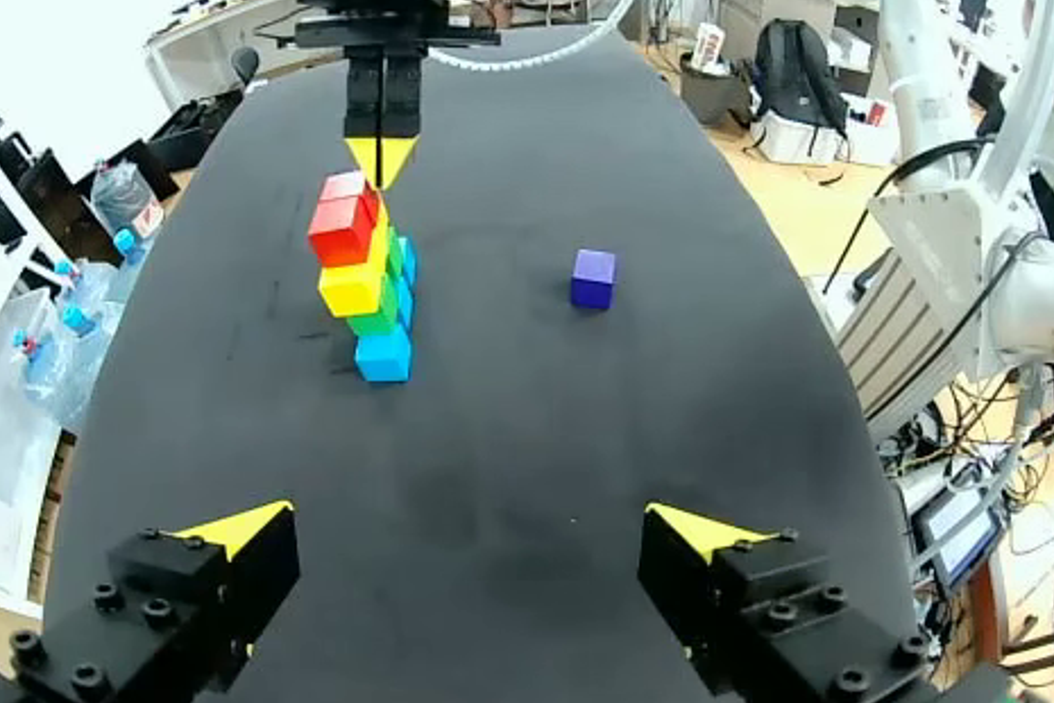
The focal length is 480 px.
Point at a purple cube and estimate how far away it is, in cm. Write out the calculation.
Location: (592, 282)
Opposite edges: (590, 306), (595, 250)
Size in pixels = √((595 - 590)² + (306 - 250)²) = 56 px
True size ≈ 4.2 cm
Depth = focal length · true size / size in pixels = 480 · 4.2 / 56 = 36.0 cm
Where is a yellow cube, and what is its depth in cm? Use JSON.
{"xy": [350, 291], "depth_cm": 28.5}
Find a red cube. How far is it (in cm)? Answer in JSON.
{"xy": [341, 230], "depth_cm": 26.5}
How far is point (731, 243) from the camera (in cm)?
37.2
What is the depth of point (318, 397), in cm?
34.1
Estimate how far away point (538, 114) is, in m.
0.530
